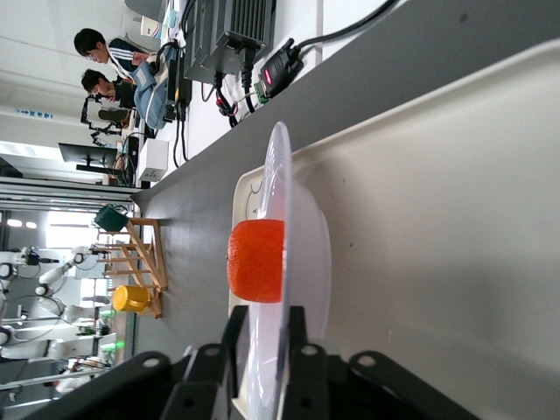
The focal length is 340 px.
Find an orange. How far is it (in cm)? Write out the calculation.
Position in the image: (255, 247)
Endpoints: (253, 301), (256, 219)
Size in pixels = √((256 − 253)² + (301 − 219)²) = 82 px
True size ≈ 5.8 cm
Depth = focal length × true size / size in pixels = 340 × 5.8 / 82 = 24.0 cm
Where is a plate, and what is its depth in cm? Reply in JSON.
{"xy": [298, 207], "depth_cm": 18.5}
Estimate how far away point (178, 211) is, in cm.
78.8
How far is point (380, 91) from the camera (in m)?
0.232
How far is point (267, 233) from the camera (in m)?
0.237
